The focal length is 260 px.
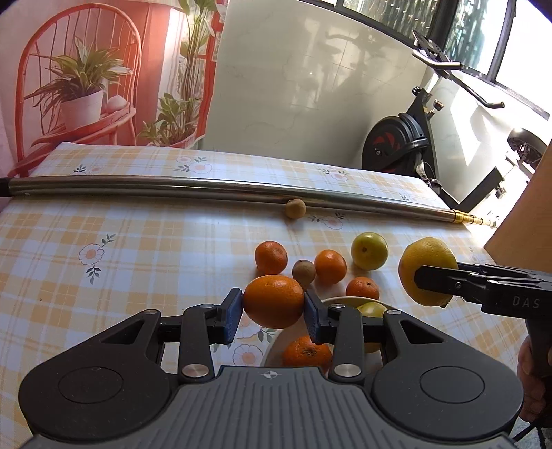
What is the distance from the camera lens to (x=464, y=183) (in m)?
1.03

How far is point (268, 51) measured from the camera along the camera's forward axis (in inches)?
42.14

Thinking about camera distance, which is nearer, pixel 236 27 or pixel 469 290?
pixel 469 290

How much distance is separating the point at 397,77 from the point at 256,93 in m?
0.89

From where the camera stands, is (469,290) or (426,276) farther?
(426,276)

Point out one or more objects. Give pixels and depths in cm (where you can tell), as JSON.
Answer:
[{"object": "greenish-yellow fruit", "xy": [372, 308], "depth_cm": 20.9}, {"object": "steel pole", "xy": [173, 187], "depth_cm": 31.6}, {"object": "green-yellow round fruit", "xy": [369, 250], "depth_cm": 28.9}, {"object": "pale plate", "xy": [340, 299]}, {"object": "checked tabletop", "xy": [138, 249], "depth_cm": 25.4}, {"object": "lemon", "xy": [426, 252], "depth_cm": 18.2}]

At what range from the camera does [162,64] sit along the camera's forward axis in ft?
2.19

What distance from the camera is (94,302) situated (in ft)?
0.64

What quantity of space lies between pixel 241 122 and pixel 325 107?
49.8cm

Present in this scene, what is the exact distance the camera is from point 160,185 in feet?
1.02

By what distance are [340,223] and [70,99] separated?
66.0 centimetres

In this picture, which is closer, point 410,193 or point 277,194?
point 277,194

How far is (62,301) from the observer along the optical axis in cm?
18.2

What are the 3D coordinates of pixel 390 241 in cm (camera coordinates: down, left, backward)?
(1.2, -18.5, -37.0)

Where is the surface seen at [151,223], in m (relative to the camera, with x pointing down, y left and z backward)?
(-0.012, 0.143, -0.286)

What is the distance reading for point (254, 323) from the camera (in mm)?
226

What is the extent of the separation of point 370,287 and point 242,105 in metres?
1.26

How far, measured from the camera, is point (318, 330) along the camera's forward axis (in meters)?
0.10
